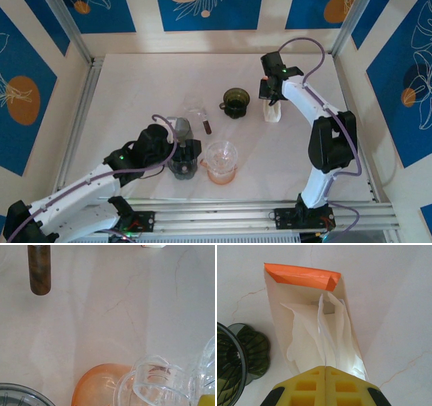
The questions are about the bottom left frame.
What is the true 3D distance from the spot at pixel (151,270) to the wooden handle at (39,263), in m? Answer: Best guess: 0.249 m.
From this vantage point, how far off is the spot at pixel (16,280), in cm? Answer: Somewhere near 25.9 cm.
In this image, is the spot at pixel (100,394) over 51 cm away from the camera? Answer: Nope
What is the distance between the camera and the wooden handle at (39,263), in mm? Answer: It's 205 mm away.
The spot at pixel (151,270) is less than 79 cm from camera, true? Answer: Yep
